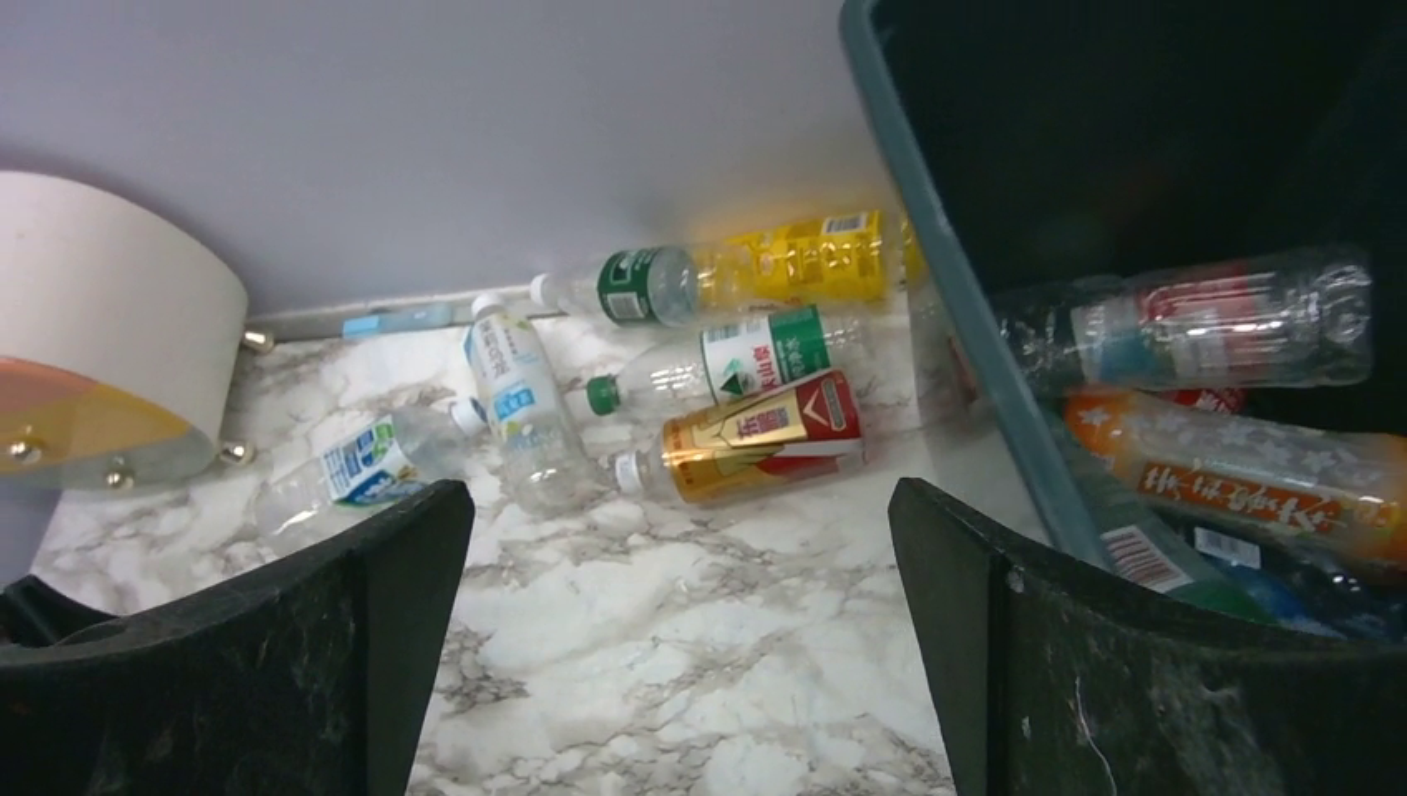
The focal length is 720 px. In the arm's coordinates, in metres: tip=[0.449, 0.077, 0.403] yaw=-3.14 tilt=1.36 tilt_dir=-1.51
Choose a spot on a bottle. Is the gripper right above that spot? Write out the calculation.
Bottle: pixel (555, 480)
Going straight down, the gripper lands at: (835, 683)
Gap right in the image ≈ -0.194 m
Gap up in the image ≈ 0.145 m
Image right, in the arm's axes = (cos(yaw), sin(yaw)) = (cos(-3.14), sin(-3.14)) = (-1.000, -0.002)
Image up, in the arm's axes = (-sin(yaw), cos(yaw)) = (0.002, -1.000)
Move = gap right × image right + gap up × image up = -0.194 × (-1.000, -0.002) + 0.145 × (0.002, -1.000) = (0.194, -0.145) m
New position = tip + move = (0.449, 0.077) + (0.194, -0.145) = (0.643, -0.068) m
Distance to move = √(0.194² + (-0.145)²) = 0.242 m
Lined up (within 0.02 m)? 0.242 ≥ 0.02, so no
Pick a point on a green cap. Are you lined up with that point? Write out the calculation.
Green cap: pixel (603, 397)
Going straight down, the gripper lands at: (835, 683)
Gap right in the image ≈ -0.162 m
Gap up in the image ≈ 0.216 m
Image right, in the arm's axes = (cos(yaw), sin(yaw)) = (cos(-3.14), sin(-3.14)) = (-1.000, -0.002)
Image up, in the arm's axes = (-sin(yaw), cos(yaw)) = (0.002, -1.000)
Move = gap right × image right + gap up × image up = -0.162 × (-1.000, -0.002) + 0.216 × (0.002, -1.000) = (0.162, -0.216) m
New position = tip + move = (0.449, 0.077) + (0.162, -0.216) = (0.611, -0.139) m
Distance to move = √(0.162² + (-0.216)²) = 0.270 m
Lined up (within 0.02 m)? 0.270 ≥ 0.02, so no
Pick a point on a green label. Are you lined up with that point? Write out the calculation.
Green label: pixel (623, 282)
Going straight down, the gripper lands at: (835, 683)
Gap right in the image ≈ -0.135 m
Gap up in the image ≈ 0.293 m
Image right, in the arm's axes = (cos(yaw), sin(yaw)) = (cos(-3.14), sin(-3.14)) = (-1.000, -0.002)
Image up, in the arm's axes = (-sin(yaw), cos(yaw)) = (0.002, -1.000)
Move = gap right × image right + gap up × image up = -0.135 × (-1.000, -0.002) + 0.293 × (0.002, -1.000) = (0.136, -0.293) m
New position = tip + move = (0.449, 0.077) + (0.136, -0.293) = (0.585, -0.216) m
Distance to move = √(0.136² + (-0.293)²) = 0.323 m
Lined up (within 0.02 m)? 0.323 ≥ 0.02, so no
